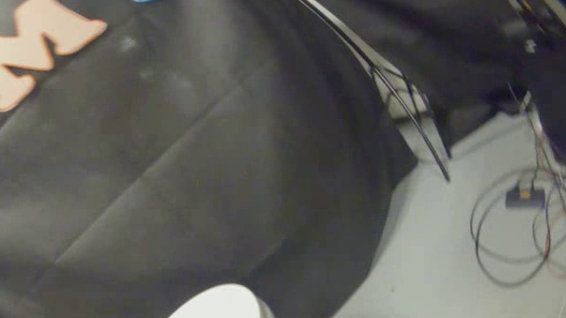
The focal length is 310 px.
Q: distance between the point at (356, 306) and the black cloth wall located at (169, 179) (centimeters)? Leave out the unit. 66.4
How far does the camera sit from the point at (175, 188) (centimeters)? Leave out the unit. 69.7
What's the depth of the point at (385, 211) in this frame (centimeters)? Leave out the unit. 99.1
